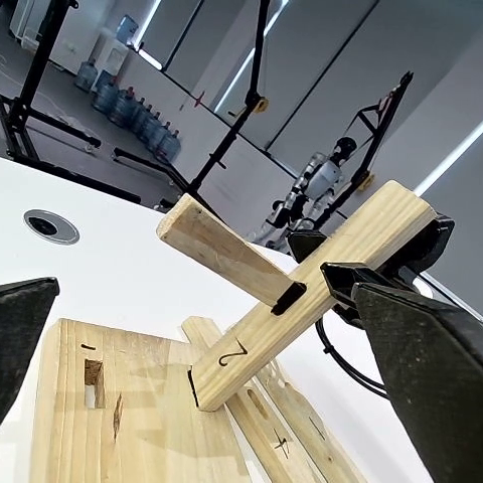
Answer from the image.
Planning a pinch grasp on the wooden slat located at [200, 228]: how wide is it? 2.7 cm.
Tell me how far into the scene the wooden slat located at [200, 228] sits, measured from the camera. 16.3 cm.
